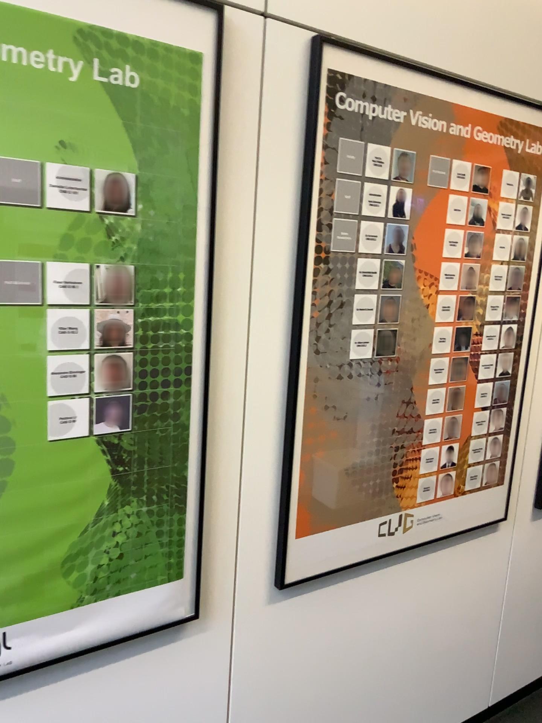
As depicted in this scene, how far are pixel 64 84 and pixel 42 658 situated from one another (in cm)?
109

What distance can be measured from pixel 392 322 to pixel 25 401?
0.92 metres

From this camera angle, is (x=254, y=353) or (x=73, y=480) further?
(x=254, y=353)

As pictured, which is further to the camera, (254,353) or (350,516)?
(350,516)

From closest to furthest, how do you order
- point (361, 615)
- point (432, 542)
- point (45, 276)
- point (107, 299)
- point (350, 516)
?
1. point (45, 276)
2. point (107, 299)
3. point (350, 516)
4. point (361, 615)
5. point (432, 542)

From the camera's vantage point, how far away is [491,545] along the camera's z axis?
6.68 feet

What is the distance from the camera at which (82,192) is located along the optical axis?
1.08 metres

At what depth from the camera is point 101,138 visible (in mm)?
1079

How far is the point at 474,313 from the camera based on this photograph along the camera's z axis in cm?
174

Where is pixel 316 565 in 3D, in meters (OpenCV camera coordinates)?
(0.12, 0.55, 1.57)

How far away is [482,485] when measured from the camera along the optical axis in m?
1.93

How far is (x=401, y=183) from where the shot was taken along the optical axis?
1.50m

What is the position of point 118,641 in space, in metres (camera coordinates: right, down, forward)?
(-0.33, 0.62, 1.30)

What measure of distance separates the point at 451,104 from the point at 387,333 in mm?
611

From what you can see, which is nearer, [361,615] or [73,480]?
[73,480]

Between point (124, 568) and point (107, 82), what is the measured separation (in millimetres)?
948

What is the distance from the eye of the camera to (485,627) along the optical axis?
2.12 m

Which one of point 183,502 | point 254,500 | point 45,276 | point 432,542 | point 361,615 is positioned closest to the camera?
point 45,276

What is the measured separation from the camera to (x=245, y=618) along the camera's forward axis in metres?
1.49

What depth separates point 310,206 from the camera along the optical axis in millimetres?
1358

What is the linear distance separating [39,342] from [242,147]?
575 millimetres

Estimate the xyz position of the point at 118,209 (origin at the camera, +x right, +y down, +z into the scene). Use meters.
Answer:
(-0.28, -0.27, 1.12)

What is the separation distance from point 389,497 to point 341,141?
96 cm
